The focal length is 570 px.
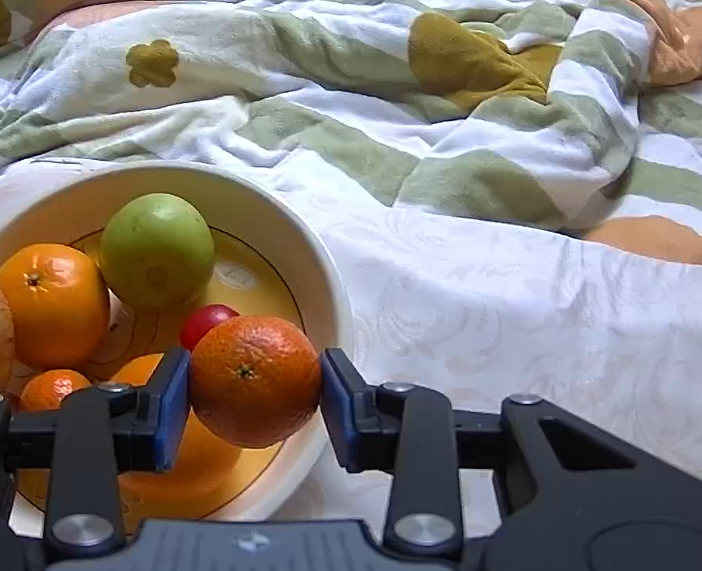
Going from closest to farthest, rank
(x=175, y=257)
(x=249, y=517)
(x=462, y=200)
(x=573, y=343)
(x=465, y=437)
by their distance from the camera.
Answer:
(x=465, y=437), (x=249, y=517), (x=175, y=257), (x=573, y=343), (x=462, y=200)

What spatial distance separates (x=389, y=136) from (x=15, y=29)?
0.577 meters

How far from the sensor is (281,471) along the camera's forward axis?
204mm

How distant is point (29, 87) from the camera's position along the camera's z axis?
1.954 feet

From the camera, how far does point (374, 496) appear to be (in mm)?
224

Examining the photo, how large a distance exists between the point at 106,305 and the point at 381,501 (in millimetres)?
142

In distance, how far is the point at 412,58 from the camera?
1.929 feet

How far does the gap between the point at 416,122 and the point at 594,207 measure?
0.205 meters

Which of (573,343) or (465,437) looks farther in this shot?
(573,343)

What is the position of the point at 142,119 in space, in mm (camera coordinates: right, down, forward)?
(-225, -181, 588)

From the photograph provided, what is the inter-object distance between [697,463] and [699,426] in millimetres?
18

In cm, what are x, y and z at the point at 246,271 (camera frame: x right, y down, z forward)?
(-4.9, -0.6, 27.0)

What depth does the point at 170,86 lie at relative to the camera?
1.965 feet

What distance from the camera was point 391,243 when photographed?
0.291m

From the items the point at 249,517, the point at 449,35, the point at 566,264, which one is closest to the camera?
the point at 249,517

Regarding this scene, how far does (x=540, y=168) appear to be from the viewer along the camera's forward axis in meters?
0.464

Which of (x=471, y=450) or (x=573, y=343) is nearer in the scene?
(x=471, y=450)

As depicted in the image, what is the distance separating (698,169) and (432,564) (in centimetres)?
65.8

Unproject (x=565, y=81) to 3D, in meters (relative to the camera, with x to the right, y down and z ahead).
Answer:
(0.225, -0.198, 0.539)

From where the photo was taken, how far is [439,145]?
0.537 metres

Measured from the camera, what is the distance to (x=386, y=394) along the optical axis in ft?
0.356

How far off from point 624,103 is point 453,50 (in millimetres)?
204

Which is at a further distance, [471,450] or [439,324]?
[439,324]
